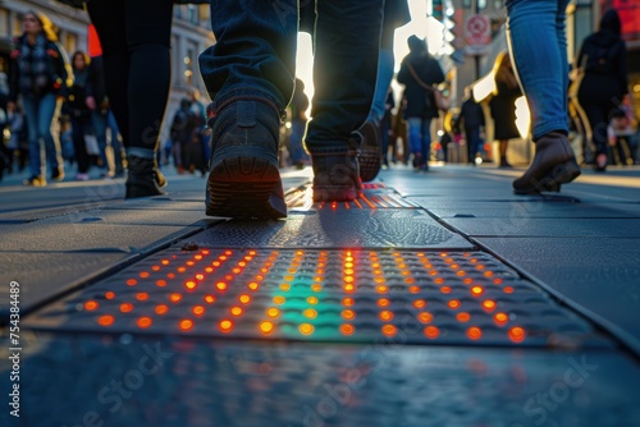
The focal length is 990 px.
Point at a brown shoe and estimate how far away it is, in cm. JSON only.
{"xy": [548, 166], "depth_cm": 285.6}
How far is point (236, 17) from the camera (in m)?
2.327
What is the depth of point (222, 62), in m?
2.344
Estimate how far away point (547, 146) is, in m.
2.855
